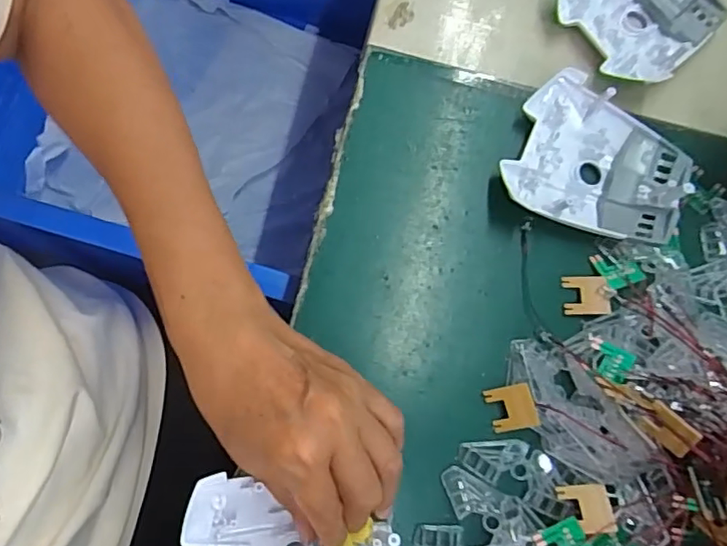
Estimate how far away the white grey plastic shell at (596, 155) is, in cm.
36.4
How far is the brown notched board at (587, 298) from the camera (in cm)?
35.2
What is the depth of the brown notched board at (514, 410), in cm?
33.1
